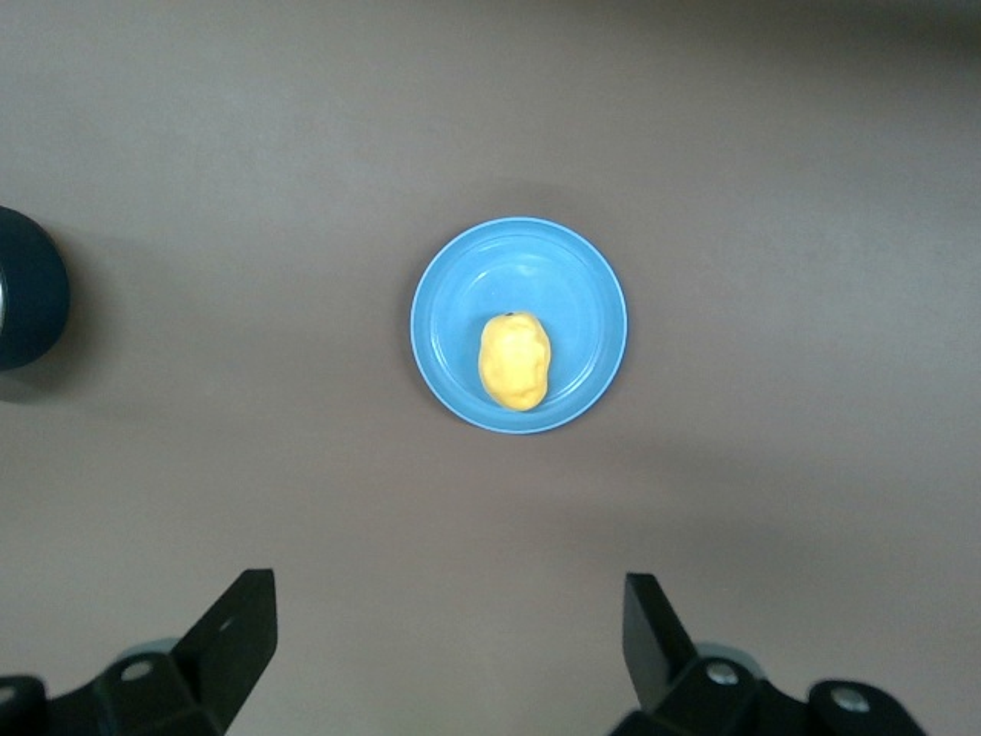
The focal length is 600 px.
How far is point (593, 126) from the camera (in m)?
0.541
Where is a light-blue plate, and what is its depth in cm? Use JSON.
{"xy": [512, 264], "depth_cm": 55.4}
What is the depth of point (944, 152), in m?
0.543
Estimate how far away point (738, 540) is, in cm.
60.0
